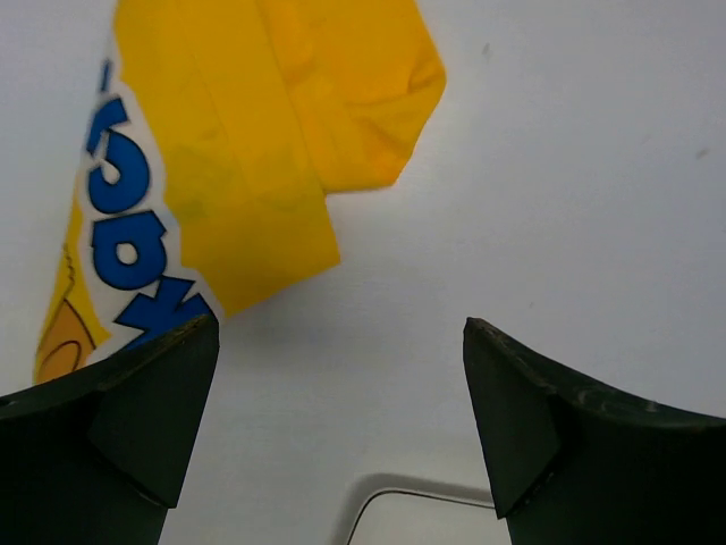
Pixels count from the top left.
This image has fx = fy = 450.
Give me the range from the camera to the surface at (393, 245). 13.3 inches
which is deeper the surface at (19, 123) or the surface at (600, 127) the surface at (600, 127)
When you look at this photo, can you tell me which of the two, the surface at (362, 528) or the surface at (376, 50), is positioned farther away from the camera that took it? the surface at (362, 528)
Checking: how far is the surface at (280, 107) from my camera right now? 10.9 inches
